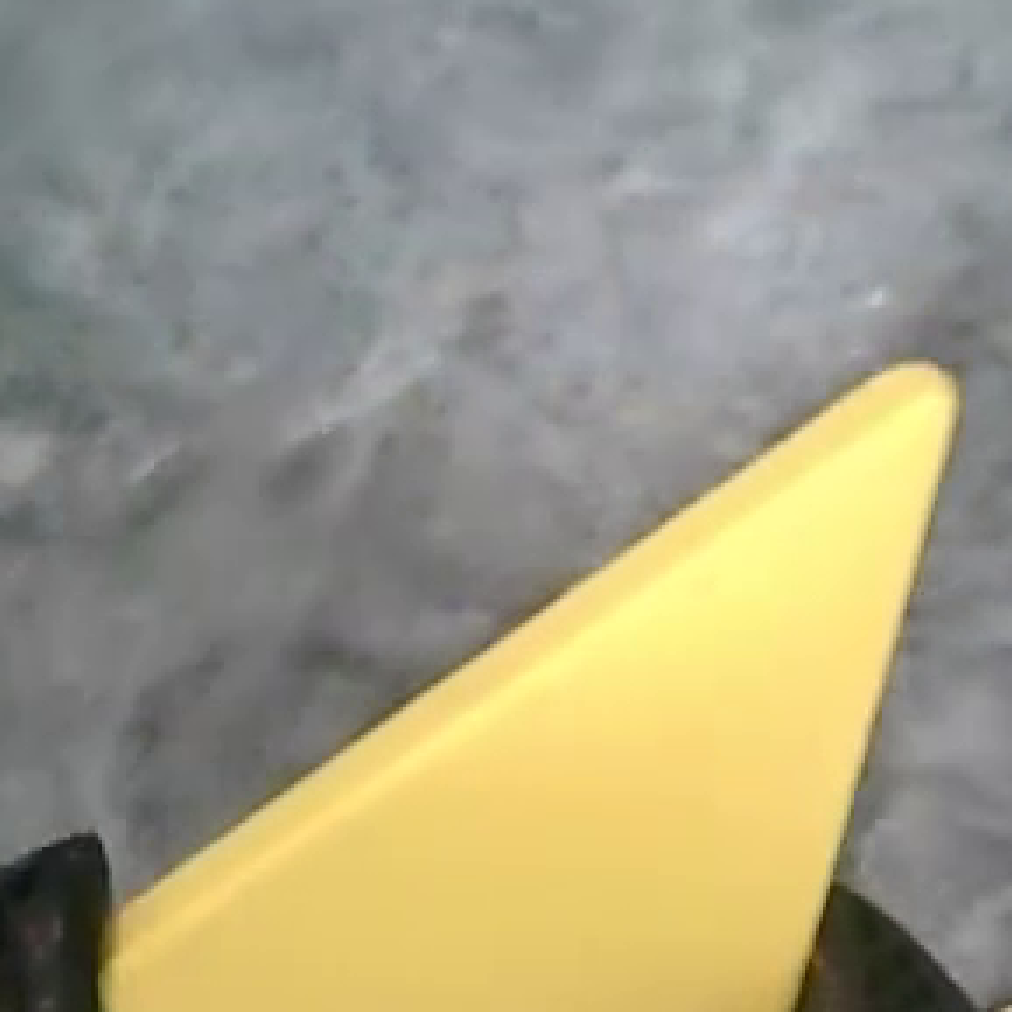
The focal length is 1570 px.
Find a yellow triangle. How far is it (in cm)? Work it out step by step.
Pixel: (470, 992)
Opposite edges: (277, 801), (807, 946)
Size in the image = √((807 - 277)² + (946 - 801)²) = 549 px
Physical size ≈ 4.3 cm
Depth = focal length · physical size / size in the image = 1570 · 4.3 / 549 = 12.3 cm
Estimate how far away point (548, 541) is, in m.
0.126
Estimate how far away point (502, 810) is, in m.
0.119
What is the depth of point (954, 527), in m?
0.125
